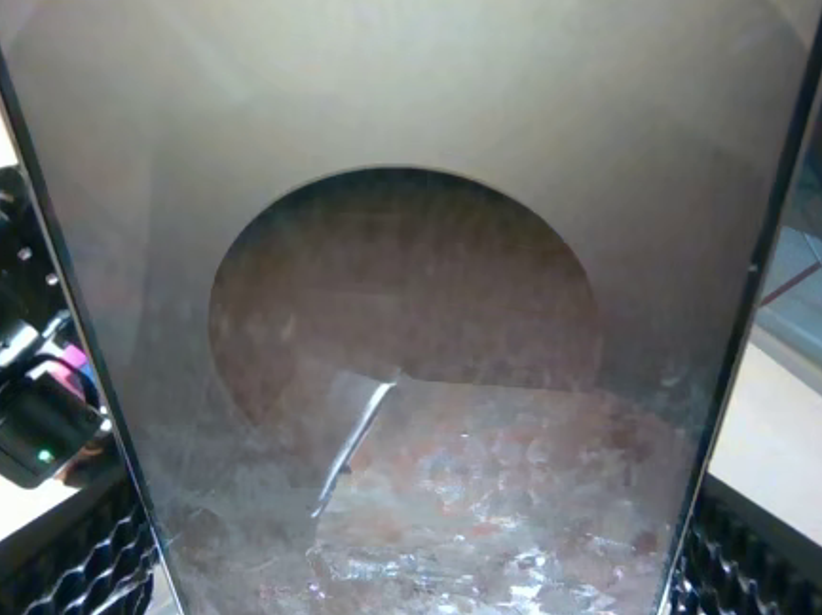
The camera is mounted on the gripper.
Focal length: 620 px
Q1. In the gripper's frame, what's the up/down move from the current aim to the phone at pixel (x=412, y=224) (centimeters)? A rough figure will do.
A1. Up by 4 centimeters.

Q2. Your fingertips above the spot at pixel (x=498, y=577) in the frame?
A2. Yes.

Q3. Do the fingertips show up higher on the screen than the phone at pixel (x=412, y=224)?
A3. No.

